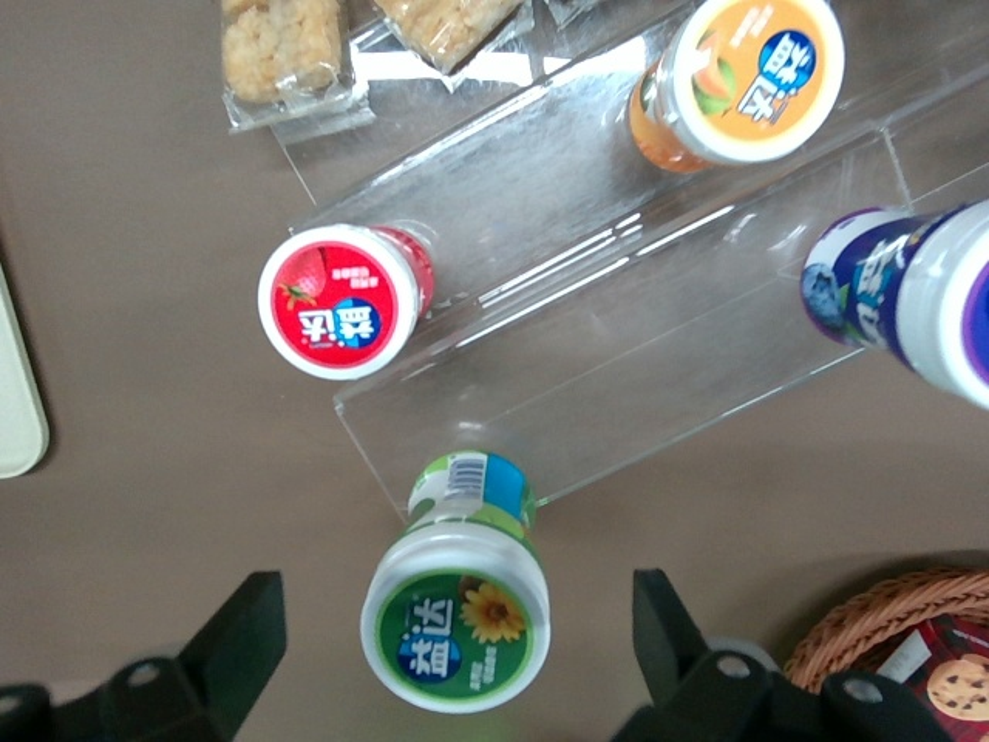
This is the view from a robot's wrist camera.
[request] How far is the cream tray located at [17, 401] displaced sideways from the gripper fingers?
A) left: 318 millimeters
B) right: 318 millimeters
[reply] A) left: 318 millimeters
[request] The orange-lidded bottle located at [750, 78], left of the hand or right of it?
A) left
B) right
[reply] B) right
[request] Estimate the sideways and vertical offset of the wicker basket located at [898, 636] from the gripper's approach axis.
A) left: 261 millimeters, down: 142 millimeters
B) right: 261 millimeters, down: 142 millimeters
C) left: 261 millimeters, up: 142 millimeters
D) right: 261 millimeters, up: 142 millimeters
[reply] B) right: 261 millimeters, down: 142 millimeters
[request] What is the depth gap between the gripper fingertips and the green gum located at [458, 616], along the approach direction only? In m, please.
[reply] 0.009 meters
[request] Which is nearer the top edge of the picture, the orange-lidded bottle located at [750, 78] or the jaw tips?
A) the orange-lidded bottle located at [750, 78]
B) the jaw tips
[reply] A) the orange-lidded bottle located at [750, 78]
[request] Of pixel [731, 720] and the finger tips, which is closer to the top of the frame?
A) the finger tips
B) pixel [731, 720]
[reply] A) the finger tips
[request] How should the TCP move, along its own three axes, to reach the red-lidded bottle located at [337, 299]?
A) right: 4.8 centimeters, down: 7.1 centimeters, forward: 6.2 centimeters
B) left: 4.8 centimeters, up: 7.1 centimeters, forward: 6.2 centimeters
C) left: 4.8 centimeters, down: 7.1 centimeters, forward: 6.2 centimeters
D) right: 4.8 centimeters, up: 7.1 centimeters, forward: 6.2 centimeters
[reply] B) left: 4.8 centimeters, up: 7.1 centimeters, forward: 6.2 centimeters
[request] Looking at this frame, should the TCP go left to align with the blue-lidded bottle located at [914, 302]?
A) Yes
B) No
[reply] B) No
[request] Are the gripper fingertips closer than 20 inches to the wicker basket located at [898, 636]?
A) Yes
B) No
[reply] A) Yes
